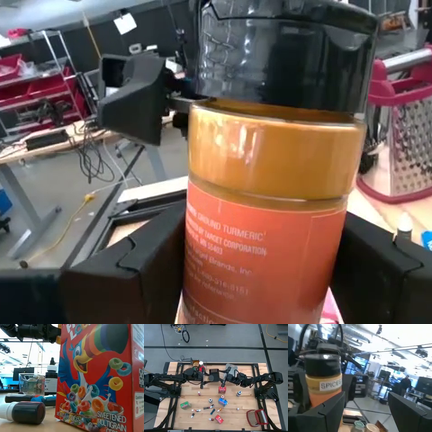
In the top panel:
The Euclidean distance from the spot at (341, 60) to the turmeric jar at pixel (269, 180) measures three centimetres.
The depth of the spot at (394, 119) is forty-six centimetres.
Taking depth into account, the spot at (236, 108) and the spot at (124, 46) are four hundred ninety-three centimetres apart.
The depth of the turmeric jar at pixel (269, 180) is six centimetres.
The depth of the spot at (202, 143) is seven centimetres.
